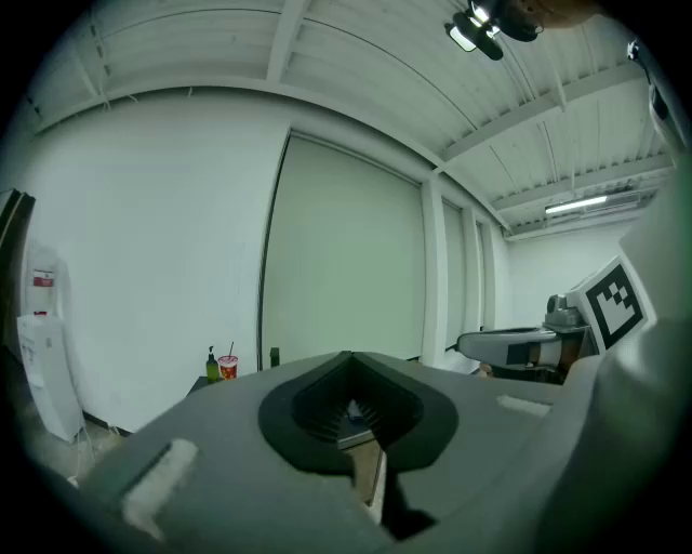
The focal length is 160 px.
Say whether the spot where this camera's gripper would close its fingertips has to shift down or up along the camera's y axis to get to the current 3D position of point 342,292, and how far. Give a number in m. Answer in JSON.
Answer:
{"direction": "down", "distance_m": 0.090}

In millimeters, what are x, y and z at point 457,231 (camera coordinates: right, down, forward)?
(1555, -593, 1986)

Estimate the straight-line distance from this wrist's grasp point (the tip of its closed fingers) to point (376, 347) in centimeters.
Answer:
134.2

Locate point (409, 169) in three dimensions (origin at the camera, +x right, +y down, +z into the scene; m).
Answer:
(0.667, -1.110, 1.503)

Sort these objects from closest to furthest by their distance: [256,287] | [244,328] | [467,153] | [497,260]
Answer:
1. [244,328]
2. [256,287]
3. [467,153]
4. [497,260]

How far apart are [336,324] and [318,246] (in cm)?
58.5

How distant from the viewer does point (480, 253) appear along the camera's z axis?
7.545 ft

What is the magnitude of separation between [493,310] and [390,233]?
2.312 meters

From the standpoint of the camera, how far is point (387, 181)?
1487 millimetres

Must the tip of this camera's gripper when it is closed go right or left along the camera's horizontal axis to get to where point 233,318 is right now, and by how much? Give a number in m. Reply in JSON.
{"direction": "left", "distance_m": 0.607}

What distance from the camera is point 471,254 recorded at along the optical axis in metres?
1.918

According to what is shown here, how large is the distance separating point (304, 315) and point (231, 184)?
948 mm

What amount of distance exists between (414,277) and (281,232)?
1247 millimetres

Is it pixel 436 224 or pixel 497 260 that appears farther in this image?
pixel 497 260

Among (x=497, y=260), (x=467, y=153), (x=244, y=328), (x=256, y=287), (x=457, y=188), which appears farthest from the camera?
(x=497, y=260)

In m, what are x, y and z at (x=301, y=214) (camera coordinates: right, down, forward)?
(-0.327, -0.422, 1.113)

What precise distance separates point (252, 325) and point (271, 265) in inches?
15.89

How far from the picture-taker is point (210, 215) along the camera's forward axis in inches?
28.19

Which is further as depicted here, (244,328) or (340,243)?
(340,243)

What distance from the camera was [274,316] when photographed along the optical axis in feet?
3.270

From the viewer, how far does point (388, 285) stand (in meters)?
1.383

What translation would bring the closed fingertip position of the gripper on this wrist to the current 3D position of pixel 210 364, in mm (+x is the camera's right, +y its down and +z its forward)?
(-595, 338, 416)

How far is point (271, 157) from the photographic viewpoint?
0.880 m

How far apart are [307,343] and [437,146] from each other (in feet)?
7.489

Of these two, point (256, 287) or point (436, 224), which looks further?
point (436, 224)

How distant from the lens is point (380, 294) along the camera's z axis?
1.342 metres

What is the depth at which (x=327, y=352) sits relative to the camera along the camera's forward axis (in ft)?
3.678
